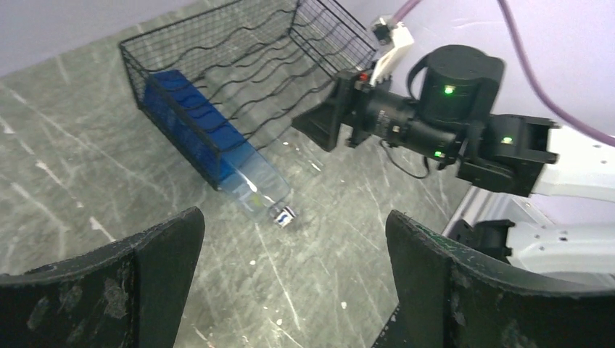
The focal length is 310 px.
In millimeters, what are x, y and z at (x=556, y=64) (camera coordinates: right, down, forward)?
(430, -193, 533)

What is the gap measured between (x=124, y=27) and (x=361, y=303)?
2.153 ft

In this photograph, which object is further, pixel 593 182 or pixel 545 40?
pixel 545 40

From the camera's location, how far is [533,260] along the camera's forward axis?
41.6 cm

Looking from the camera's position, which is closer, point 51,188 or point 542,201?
point 51,188

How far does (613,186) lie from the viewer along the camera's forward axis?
0.956ft

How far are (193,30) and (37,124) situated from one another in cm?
32.5

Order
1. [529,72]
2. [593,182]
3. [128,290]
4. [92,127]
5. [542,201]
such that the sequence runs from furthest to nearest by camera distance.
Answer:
[542,201] > [529,72] > [92,127] > [593,182] > [128,290]

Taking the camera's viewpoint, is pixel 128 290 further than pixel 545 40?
No

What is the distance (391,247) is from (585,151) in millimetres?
282

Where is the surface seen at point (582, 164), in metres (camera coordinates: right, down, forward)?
(0.260, -0.011, 0.292)

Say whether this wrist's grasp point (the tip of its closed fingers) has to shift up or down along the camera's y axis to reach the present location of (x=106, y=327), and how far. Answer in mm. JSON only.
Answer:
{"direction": "down", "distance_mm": 20}

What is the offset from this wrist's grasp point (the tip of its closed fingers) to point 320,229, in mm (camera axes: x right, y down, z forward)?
(29, 74, 389)

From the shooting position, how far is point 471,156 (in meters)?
0.324

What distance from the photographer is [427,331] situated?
0.322 ft

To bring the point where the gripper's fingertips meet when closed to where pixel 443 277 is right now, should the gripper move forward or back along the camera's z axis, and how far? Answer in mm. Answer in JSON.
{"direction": "back", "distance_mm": 62}

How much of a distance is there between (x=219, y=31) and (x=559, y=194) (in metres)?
0.642

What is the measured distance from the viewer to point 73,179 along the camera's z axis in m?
0.453

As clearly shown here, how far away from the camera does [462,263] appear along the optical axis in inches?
3.24

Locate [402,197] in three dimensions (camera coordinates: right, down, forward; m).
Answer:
(0.190, 0.042, 0.618)

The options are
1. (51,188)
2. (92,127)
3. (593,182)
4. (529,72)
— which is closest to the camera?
(593,182)

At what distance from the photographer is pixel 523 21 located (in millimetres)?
526

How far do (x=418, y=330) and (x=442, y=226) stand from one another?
56.4cm

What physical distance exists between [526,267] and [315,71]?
1.722 feet

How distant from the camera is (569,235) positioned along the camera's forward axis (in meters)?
0.399

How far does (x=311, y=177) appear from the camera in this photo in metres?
0.575

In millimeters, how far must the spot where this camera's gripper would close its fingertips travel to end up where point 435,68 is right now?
232
